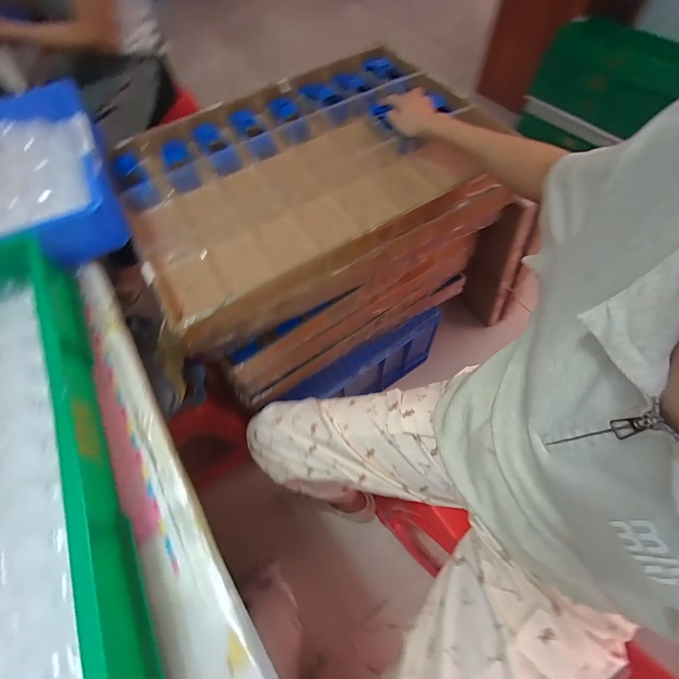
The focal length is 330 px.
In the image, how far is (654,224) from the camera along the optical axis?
0.679ft

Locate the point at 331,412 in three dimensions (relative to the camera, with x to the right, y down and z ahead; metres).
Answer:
(-0.016, 0.135, 0.612)

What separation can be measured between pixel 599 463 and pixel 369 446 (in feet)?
1.201

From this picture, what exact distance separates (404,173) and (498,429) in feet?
1.517

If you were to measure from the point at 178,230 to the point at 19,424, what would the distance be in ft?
1.097

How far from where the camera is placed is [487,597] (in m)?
0.444

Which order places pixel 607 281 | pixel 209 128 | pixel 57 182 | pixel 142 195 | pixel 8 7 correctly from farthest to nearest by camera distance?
pixel 8 7
pixel 209 128
pixel 142 195
pixel 57 182
pixel 607 281

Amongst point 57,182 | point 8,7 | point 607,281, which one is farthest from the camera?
point 8,7

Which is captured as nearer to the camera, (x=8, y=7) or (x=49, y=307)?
(x=49, y=307)

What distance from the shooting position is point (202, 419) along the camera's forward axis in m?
0.740

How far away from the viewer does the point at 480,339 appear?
1.217 meters

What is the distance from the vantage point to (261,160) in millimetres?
635

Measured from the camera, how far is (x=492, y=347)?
1204 mm

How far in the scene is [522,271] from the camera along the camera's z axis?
3.026 ft

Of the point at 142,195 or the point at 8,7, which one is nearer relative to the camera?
the point at 142,195

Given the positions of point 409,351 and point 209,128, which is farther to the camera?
point 409,351

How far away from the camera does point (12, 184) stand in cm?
52.3

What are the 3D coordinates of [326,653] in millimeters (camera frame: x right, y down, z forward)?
(-32, 790, 830)

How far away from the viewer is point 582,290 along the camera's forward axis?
0.859 feet

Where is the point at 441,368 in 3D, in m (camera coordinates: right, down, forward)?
(0.373, 0.105, 1.207)

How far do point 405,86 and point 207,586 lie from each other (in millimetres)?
887

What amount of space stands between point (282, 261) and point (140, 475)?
376 millimetres
